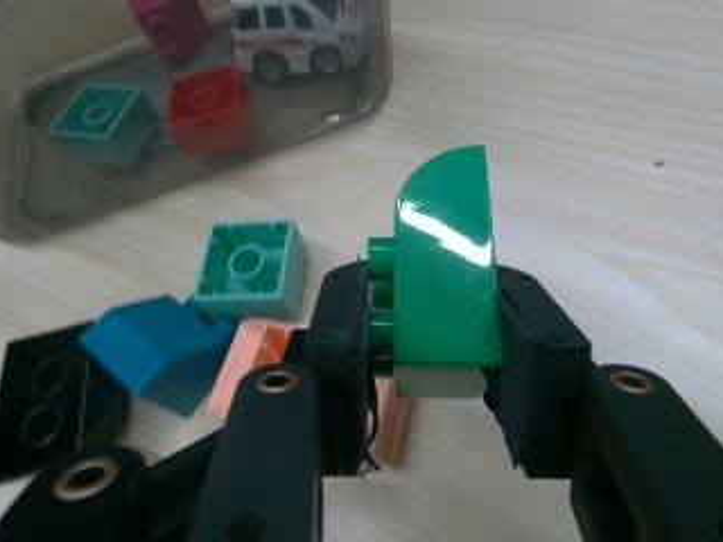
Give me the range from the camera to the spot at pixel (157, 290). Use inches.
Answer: about 8.0 inches
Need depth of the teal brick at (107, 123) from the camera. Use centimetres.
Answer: about 18.3 centimetres
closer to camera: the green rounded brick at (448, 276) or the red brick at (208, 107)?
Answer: the green rounded brick
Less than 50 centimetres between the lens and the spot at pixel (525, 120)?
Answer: yes
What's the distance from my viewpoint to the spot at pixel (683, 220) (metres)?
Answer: about 0.176 metres
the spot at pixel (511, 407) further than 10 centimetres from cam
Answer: no
